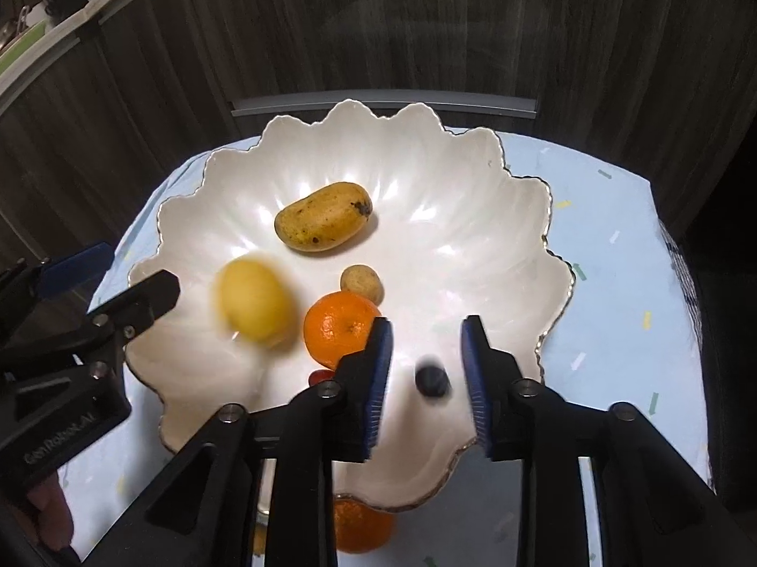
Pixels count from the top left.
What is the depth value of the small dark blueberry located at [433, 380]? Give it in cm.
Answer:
I'd say 17.5 cm.
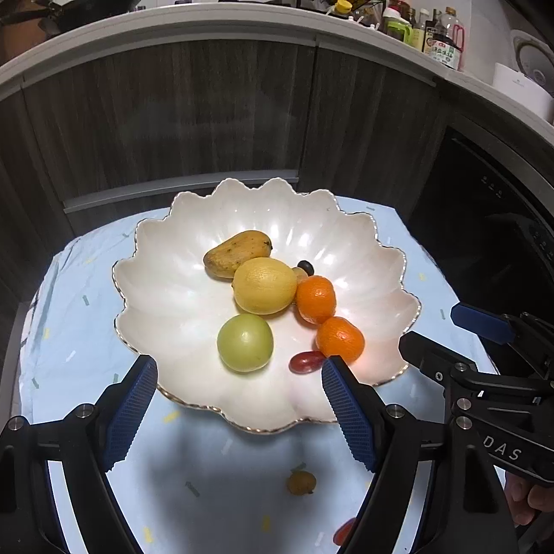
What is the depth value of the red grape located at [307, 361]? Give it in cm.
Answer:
I'd say 21.9 cm.
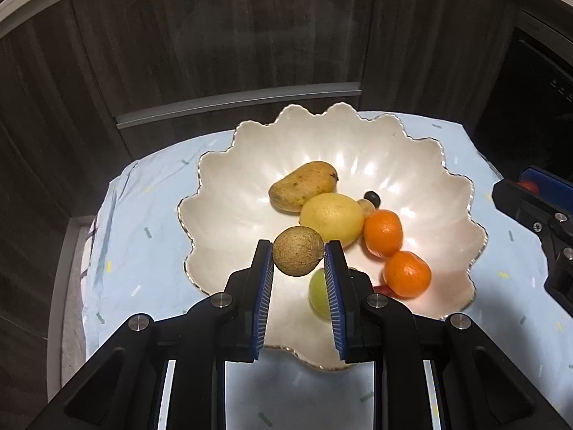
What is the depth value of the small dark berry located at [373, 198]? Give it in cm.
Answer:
I'd say 29.1 cm.
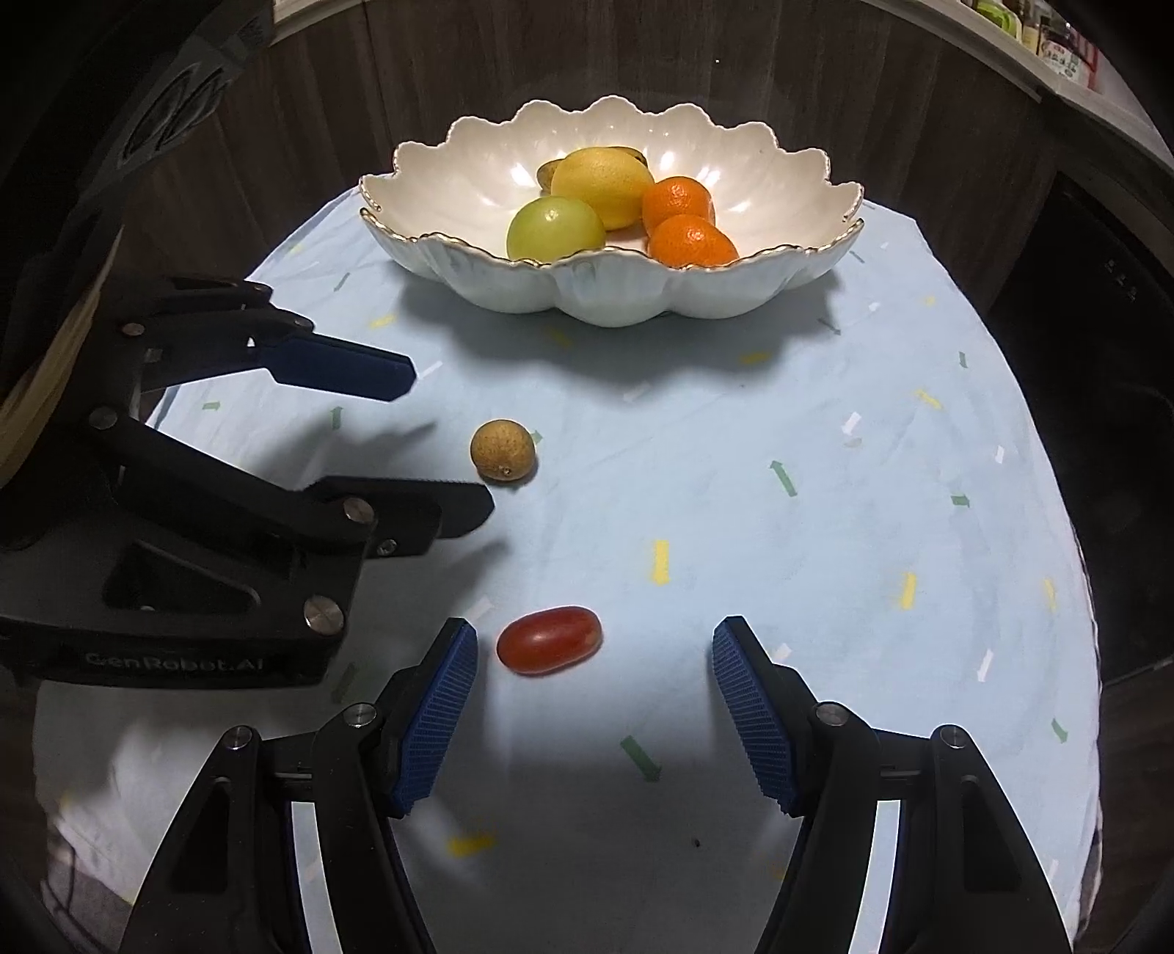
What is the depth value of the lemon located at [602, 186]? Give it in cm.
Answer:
I'd say 20.2 cm.
